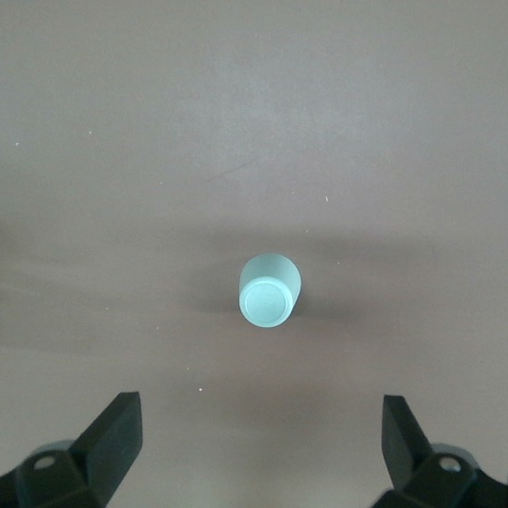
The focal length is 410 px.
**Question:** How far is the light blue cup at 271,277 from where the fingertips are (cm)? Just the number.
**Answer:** 26.8

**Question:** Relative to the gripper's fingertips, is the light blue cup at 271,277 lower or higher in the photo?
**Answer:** higher

